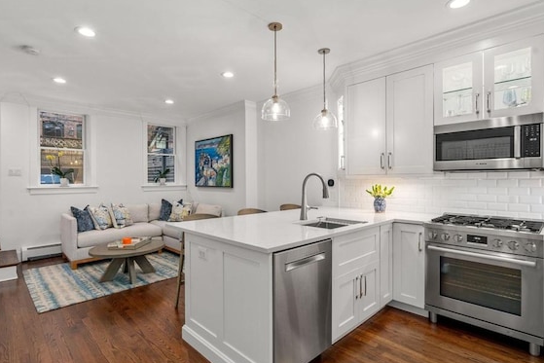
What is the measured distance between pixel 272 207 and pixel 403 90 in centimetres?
279

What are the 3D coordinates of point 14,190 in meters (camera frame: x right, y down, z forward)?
(-4.11, 0.14, 4.72)

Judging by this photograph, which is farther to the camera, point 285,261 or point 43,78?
point 43,78

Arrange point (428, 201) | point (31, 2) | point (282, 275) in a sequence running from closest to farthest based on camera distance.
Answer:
point (282, 275) → point (31, 2) → point (428, 201)

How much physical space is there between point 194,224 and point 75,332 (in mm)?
1433

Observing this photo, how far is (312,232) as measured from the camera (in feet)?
7.34

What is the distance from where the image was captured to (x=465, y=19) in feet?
8.86

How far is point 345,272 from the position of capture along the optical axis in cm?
237

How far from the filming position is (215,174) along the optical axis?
5984 mm

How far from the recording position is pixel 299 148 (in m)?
4.77

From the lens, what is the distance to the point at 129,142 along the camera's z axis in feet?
19.7

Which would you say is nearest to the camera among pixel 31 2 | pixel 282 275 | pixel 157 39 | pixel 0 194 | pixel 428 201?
pixel 282 275

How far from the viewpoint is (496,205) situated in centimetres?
297

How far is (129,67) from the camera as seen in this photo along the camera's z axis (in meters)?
3.61

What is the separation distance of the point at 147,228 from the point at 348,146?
144 inches

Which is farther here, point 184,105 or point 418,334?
point 184,105

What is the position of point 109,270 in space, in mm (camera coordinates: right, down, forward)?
(-2068, 1126, 3801)

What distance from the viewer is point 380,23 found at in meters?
2.73

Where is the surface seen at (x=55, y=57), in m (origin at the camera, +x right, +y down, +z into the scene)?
(-2.37, -1.35, 3.29)

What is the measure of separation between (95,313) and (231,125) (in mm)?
3721

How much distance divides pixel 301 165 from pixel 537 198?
2750mm

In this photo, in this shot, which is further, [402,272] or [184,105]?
[184,105]

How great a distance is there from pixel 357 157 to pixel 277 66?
1.44 metres
